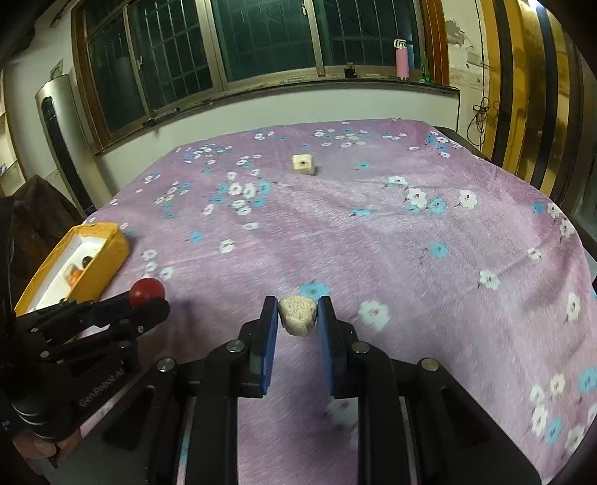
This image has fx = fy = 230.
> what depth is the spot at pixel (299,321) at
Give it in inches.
around 4.2 inches
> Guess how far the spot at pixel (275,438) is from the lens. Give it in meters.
around 0.098 meters
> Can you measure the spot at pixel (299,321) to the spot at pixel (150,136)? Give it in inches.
around 66.7 inches
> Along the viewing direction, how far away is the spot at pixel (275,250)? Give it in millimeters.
around 214 millimeters
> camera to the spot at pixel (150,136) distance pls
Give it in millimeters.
around 1220 millimeters
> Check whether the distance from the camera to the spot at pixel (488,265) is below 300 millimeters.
yep
